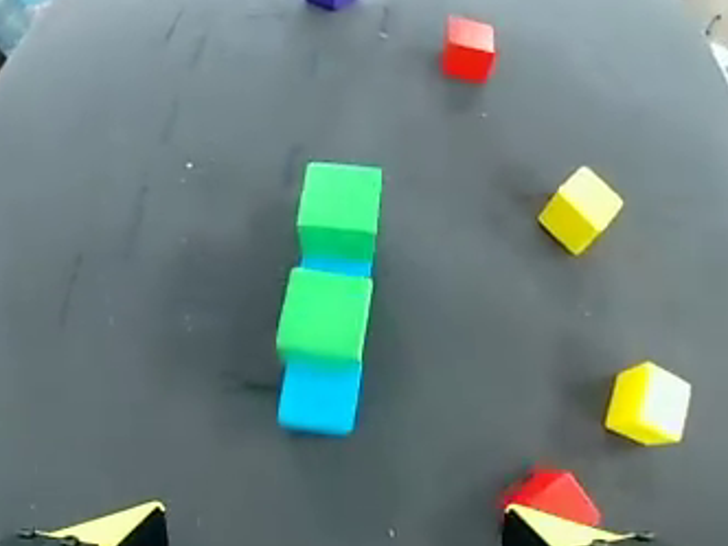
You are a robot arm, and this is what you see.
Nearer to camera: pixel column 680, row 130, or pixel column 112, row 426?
pixel column 112, row 426
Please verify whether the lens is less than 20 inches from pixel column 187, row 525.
yes
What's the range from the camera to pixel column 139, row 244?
9.2 inches
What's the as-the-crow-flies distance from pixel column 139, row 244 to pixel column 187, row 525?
5.9 inches
